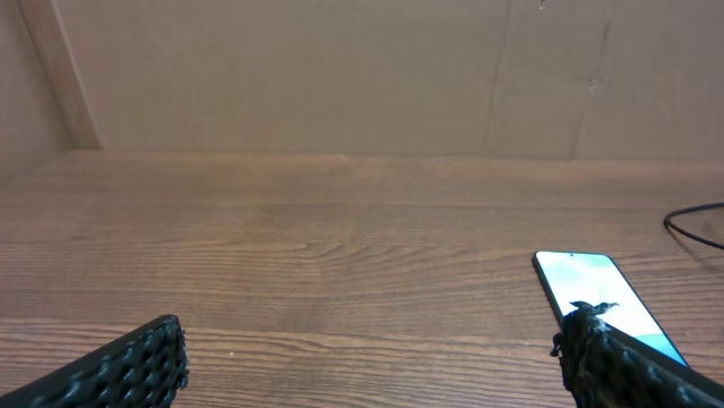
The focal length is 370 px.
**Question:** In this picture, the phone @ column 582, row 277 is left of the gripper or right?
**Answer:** My answer: right.

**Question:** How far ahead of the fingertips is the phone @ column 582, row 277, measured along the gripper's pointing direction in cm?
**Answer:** The phone @ column 582, row 277: 20.9 cm.

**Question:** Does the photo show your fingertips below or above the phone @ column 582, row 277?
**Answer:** In the photo, the fingertips are below the phone @ column 582, row 277.

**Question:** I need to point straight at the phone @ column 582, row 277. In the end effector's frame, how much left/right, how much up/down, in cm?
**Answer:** Go 20.7 cm to the right and 14.1 cm down.

